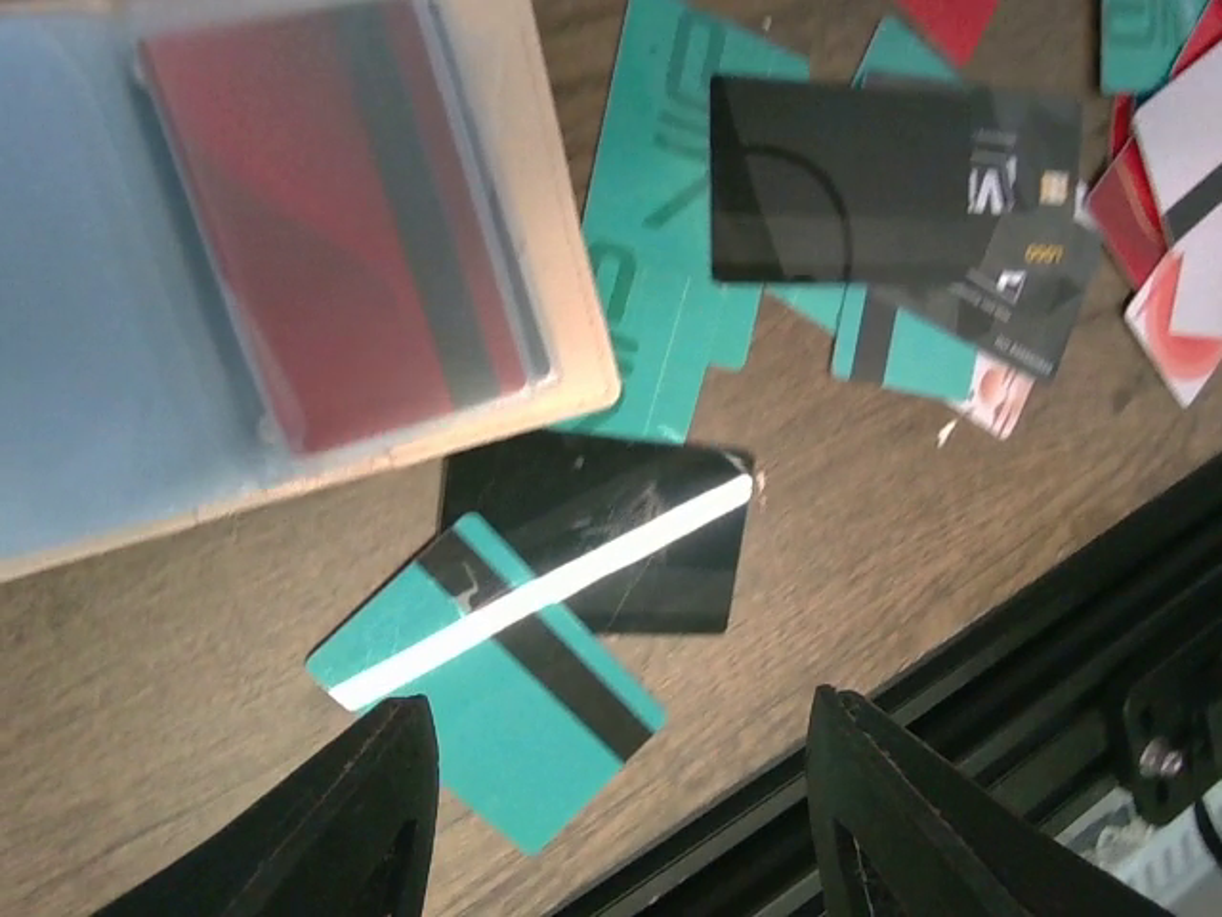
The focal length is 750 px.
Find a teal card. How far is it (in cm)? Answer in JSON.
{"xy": [541, 717], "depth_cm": 20.1}
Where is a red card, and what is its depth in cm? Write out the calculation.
Position in the image: (1121, 205)
Edge pixels: (1109, 166), (1145, 282)
Size in the image = √((1145 - 1109)² + (282 - 166)²) = 121 px
Real size ≈ 4.3 cm
Depth = focal length · real size / size in the image = 750 · 4.3 / 121 = 26.7 cm
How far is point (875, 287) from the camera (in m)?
0.220
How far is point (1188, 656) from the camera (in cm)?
28.5
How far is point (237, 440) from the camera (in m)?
0.160
